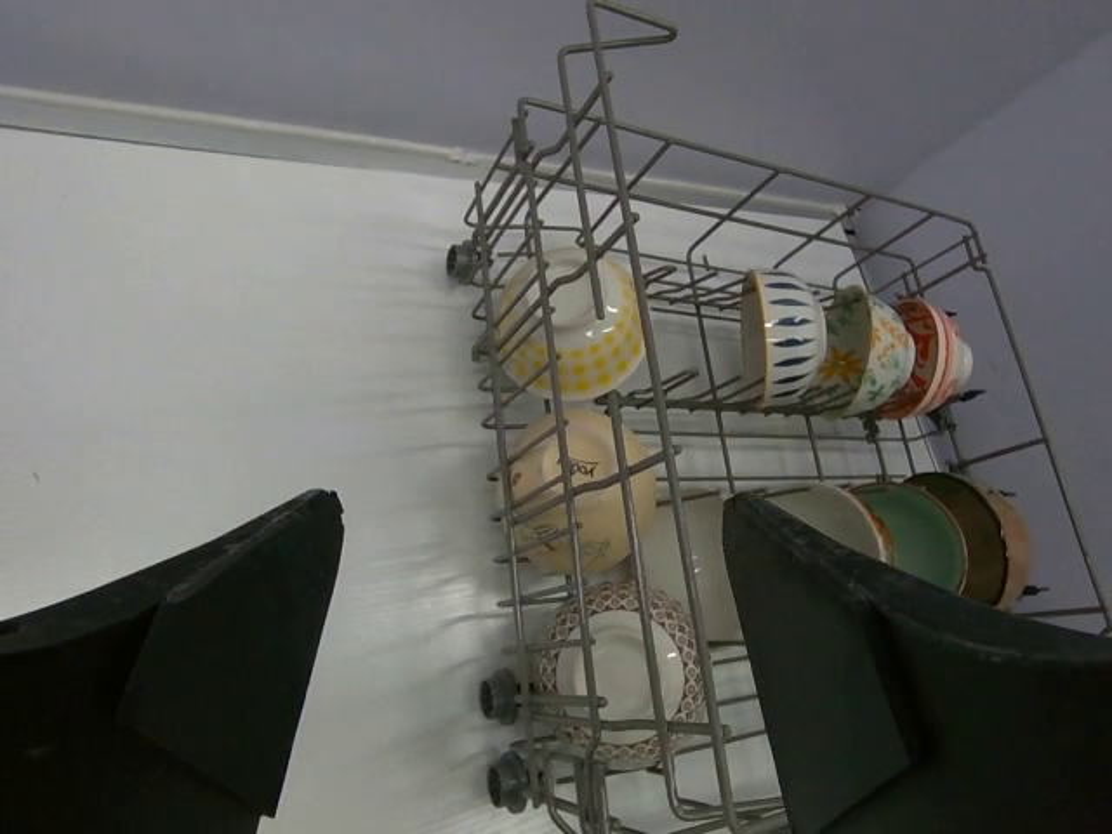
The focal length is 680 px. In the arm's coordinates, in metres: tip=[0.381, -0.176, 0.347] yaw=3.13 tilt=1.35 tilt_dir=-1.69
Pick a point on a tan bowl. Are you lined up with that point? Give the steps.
Tan bowl: pixel (593, 459)
Spot straight below the gripper: (320, 654)
Error right in the picture ≈ 0.131 m
Error up in the picture ≈ 0.110 m
Picture right, in the arm's axes = (cos(yaw), sin(yaw)) = (cos(3.13), sin(3.13)) = (-1.000, 0.012)
Picture up, in the arm's axes = (-sin(yaw), cos(yaw)) = (-0.012, -1.000)
Move = error right · picture right + error up · picture up = 0.131 · (-1.000, 0.012) + 0.110 · (-0.012, -1.000) = (-0.132, -0.108) m
New position = tip + move = (0.381, -0.176) + (-0.132, -0.108) = (0.249, -0.284) m
Length of the move = √((-0.132)² + (-0.108)²) = 0.171 m
Lined up (within 0.02 m)? 0.171 ≥ 0.02, so no
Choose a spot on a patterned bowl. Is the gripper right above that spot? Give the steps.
Patterned bowl: pixel (612, 607)
Spot straight below the gripper: (320, 654)
Error right in the picture ≈ 0.155 m
Error up in the picture ≈ 0.026 m
Picture right, in the arm's axes = (cos(yaw), sin(yaw)) = (cos(3.13), sin(3.13)) = (-1.000, 0.012)
Picture up, in the arm's axes = (-sin(yaw), cos(yaw)) = (-0.012, -1.000)
Move = error right · picture right + error up · picture up = 0.155 · (-1.000, 0.012) + 0.026 · (-0.012, -1.000) = (-0.155, -0.024) m
New position = tip + move = (0.381, -0.176) + (-0.155, -0.024) = (0.226, -0.200) m
Length of the move = √((-0.155)² + (-0.024)²) = 0.157 m
Lined up (within 0.02 m)? 0.157 ≥ 0.02, so no
